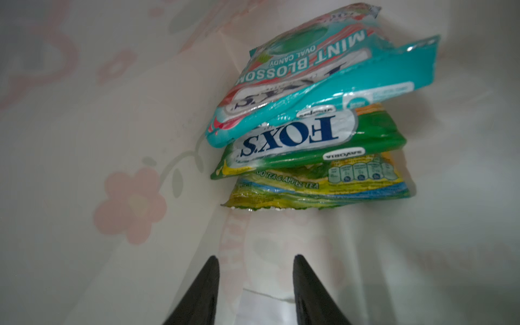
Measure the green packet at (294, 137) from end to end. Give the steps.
Actual span: about 12.3 cm
Opposite edges: (224, 150), (393, 121)
Apparent span = sqrt((393 - 224)^2 + (150 - 121)^2) = 171 px
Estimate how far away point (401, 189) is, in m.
0.11
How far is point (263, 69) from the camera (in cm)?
14.6
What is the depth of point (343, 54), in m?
0.11
